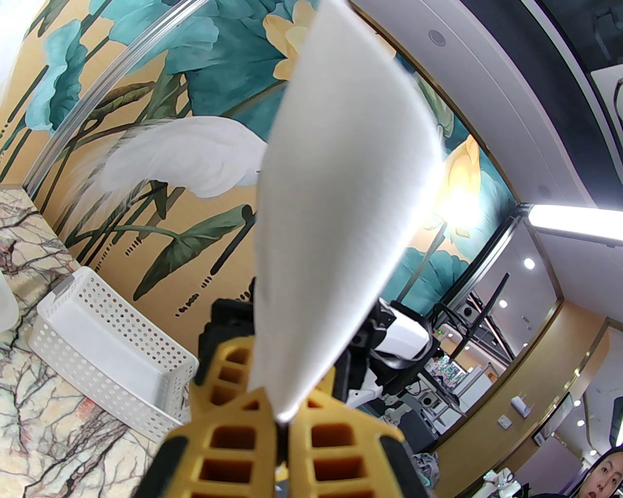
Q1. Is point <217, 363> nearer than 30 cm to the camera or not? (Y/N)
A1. Y

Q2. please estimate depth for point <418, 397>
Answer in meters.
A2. The z-distance from the camera to point <418, 397> is 0.789 m.

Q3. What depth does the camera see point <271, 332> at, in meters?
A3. In this image, the depth of point <271, 332> is roughly 0.073 m.

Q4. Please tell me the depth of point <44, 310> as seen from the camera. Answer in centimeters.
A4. The distance from the camera to point <44, 310> is 35.9 cm.

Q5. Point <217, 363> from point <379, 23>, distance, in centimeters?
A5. The Euclidean distance from point <217, 363> to point <379, 23> measures 265.6 cm.

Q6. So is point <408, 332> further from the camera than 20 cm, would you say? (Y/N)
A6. Y

